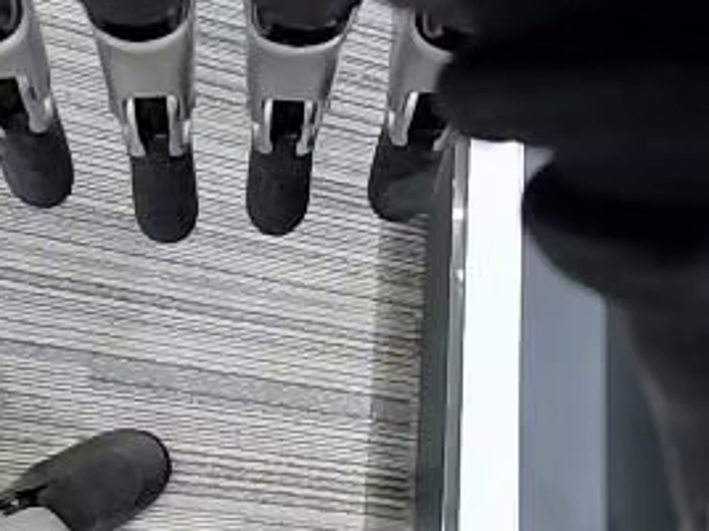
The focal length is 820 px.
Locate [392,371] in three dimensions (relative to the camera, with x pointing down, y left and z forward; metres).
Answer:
(0.078, -0.027, 0.612)

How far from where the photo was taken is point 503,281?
504 millimetres

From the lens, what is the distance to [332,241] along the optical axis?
24.18 inches

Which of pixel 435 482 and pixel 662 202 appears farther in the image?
pixel 435 482

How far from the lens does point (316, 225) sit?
0.612 meters

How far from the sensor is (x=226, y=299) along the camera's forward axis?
57.3cm

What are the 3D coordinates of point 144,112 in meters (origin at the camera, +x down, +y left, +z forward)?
(-0.029, 0.040, 0.154)

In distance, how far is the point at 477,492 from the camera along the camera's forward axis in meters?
0.469

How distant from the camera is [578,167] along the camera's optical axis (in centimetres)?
6.9

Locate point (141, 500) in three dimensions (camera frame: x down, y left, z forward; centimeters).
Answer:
(15.3, 13.7, 51.3)

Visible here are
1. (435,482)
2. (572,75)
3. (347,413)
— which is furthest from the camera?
(347,413)

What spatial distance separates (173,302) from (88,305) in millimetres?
58

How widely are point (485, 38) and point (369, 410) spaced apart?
1.785ft

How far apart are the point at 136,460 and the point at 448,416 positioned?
0.655 feet

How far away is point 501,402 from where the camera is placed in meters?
0.484

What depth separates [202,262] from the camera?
57.2 cm

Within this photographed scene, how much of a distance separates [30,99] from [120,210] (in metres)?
0.429

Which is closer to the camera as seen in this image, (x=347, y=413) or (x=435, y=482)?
(x=435, y=482)

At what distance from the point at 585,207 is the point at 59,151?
12.0cm

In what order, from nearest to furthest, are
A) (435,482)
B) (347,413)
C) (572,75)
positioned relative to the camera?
(572,75), (435,482), (347,413)

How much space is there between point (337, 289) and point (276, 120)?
0.445m

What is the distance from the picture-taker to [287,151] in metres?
0.177

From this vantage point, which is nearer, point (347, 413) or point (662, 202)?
point (662, 202)
